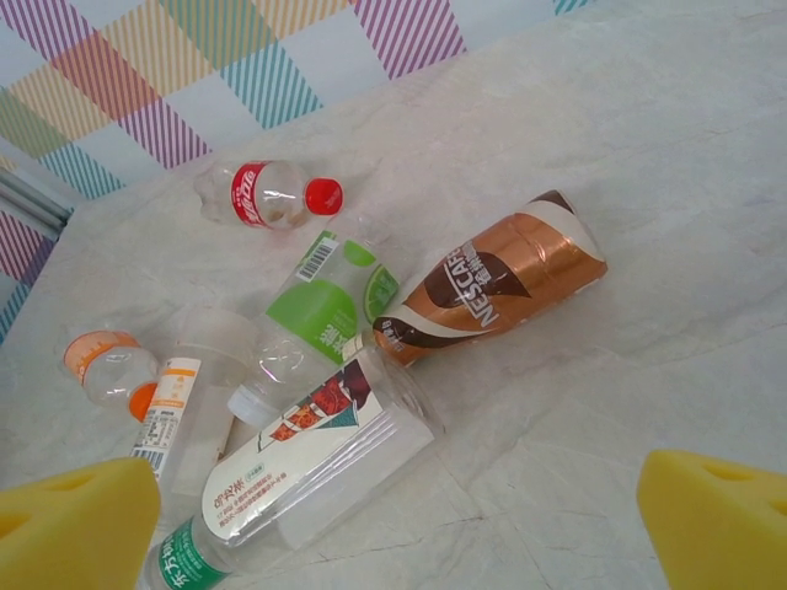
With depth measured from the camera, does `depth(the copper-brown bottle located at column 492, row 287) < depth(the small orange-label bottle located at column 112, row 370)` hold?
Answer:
yes
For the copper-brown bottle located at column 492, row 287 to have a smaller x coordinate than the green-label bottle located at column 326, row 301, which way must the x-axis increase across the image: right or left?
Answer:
left
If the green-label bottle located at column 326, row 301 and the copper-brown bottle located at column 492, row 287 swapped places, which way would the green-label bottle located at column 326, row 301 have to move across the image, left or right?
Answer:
right
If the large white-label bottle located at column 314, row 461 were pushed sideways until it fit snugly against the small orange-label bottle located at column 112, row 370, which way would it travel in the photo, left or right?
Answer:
left
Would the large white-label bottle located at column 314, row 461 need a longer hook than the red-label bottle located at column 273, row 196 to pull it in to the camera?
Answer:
no
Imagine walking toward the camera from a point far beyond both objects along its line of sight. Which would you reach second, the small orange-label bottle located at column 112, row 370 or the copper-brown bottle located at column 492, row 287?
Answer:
the copper-brown bottle
